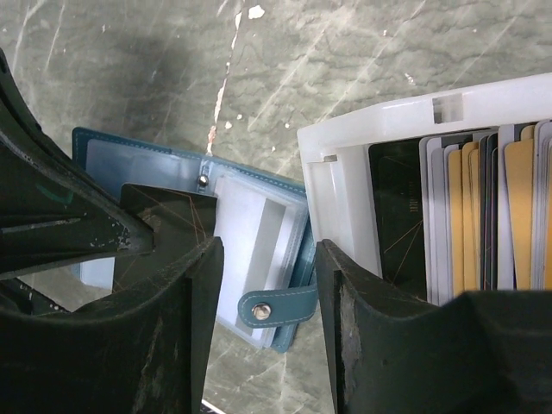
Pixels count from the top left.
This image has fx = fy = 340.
Of the surface at [509, 364] and the surface at [171, 87], the one nearer the lens is the surface at [509, 364].
Between the surface at [151, 23] and the surface at [14, 268], the one that lies farther from the camera is the surface at [151, 23].
In this image, the depth of the surface at [31, 206] is roughly 159 mm.
The estimated depth of the surface at [285, 238] from the camera is 183 mm.
From the surface at [14, 268] to the surface at [285, 238] it is 132 mm.
The distance between the lens and the surface at [138, 189] is 187 mm.
